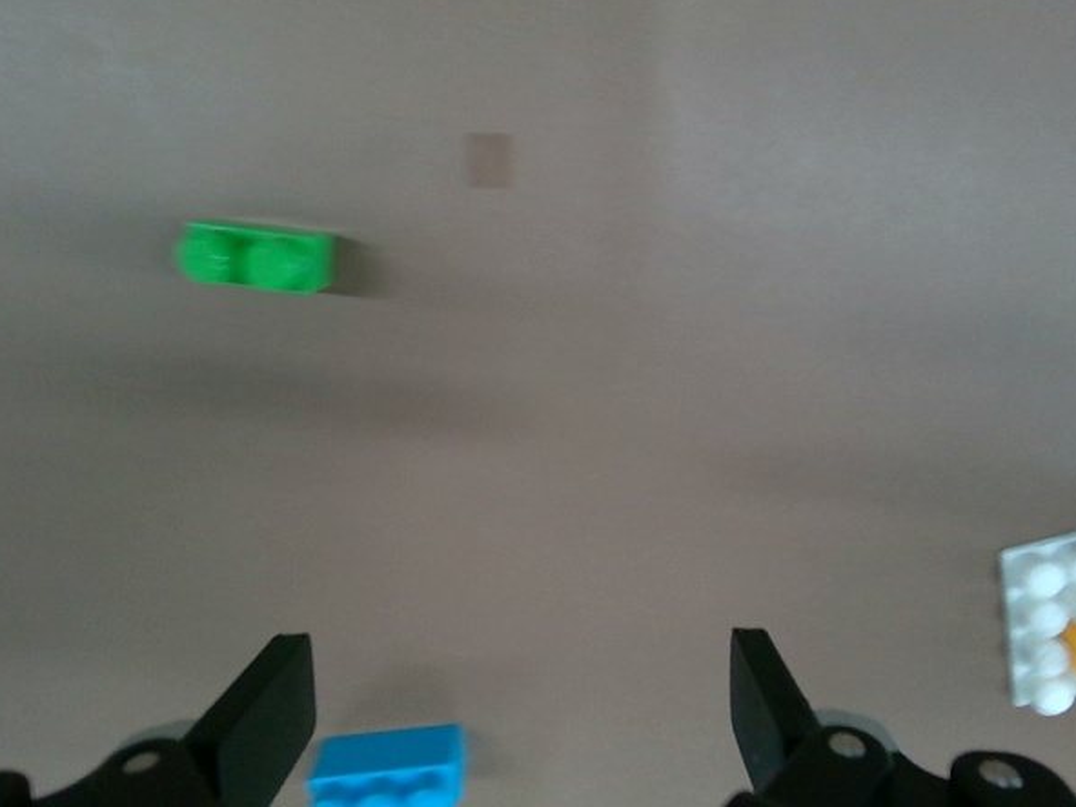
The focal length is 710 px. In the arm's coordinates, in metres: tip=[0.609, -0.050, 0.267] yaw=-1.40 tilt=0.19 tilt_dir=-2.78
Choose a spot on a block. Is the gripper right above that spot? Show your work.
Block: pixel (412, 766)
Where the gripper would land: (535, 357)
Error right in the image: about -0.090 m
Error up in the image: about -0.265 m
Image right, in the arm's axes = (cos(yaw), sin(yaw)) = (cos(-1.40), sin(-1.40)) = (0.170, -0.985)
Image up, in the arm's axes = (-sin(yaw), cos(yaw)) = (0.985, 0.170)
Move = error right * image right + error up * image up = -0.090 * (0.170, -0.985) + (-0.265) * (0.985, 0.170) = (-0.276, 0.044) m
Goal = tip + move = (0.609, -0.050) + (-0.276, 0.044) = (0.333, -0.006) m
Distance to move = sqrt((-0.276)^2 + 0.044^2) = 0.279 m
Lined up (within 0.02 m)? 0.279 >= 0.02, so no
